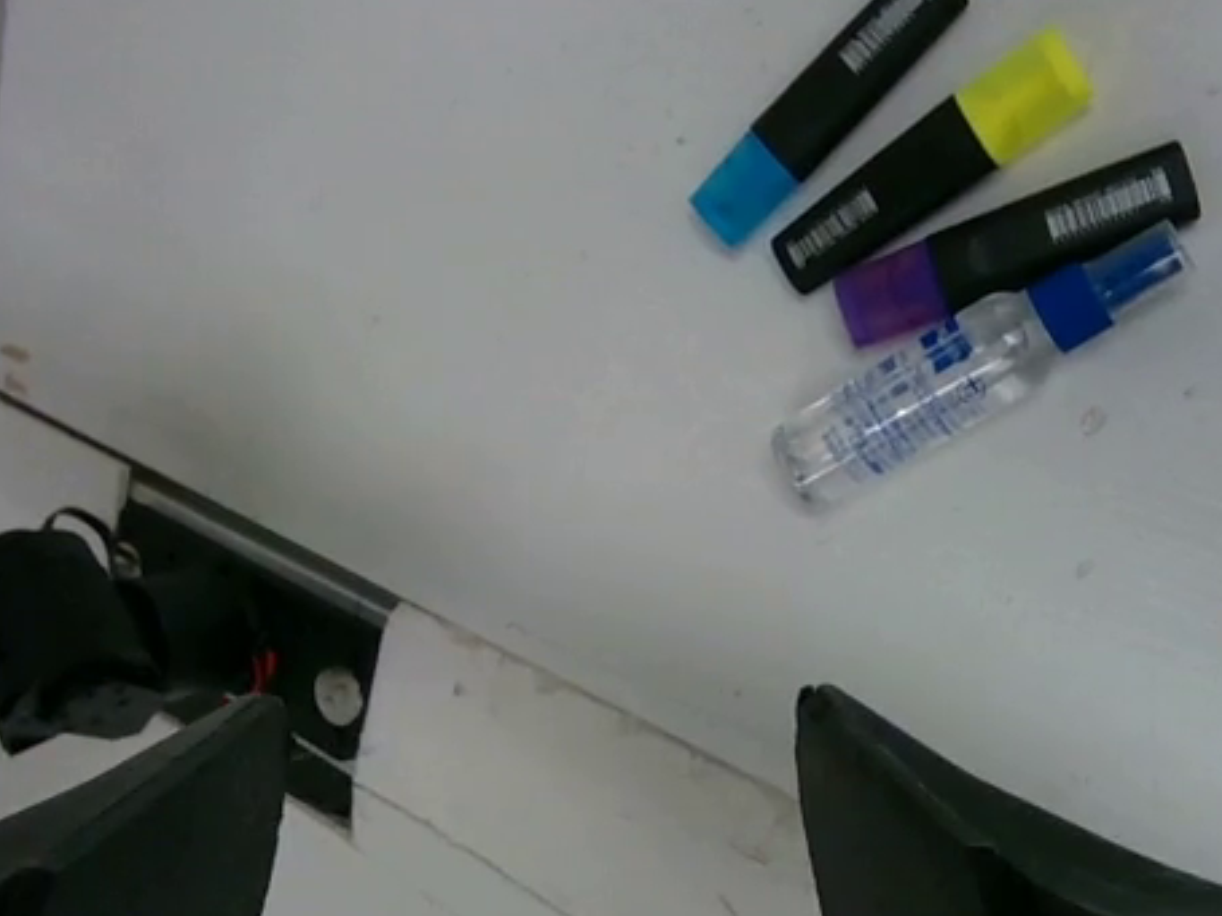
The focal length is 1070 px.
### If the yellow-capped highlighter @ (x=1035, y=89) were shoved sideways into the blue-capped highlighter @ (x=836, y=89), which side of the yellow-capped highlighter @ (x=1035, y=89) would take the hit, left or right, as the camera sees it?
left

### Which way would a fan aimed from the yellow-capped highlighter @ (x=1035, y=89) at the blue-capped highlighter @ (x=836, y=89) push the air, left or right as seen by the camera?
left

